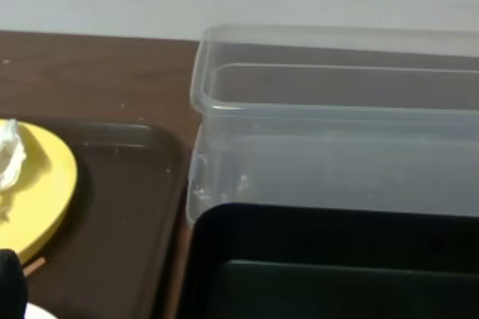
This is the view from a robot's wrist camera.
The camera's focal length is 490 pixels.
Q: Which way in the frame, right or left, does the black tray at x=337, y=295 need to be nudged to align with the gripper?
A: Left
Q: i'm wondering: would 13 inches forward leave the fingertips short of the black tray at x=337, y=295?
A: No
Q: Which vertical image direction should the gripper follow to keep its distance from the black tray at x=337, y=295?
A: Up
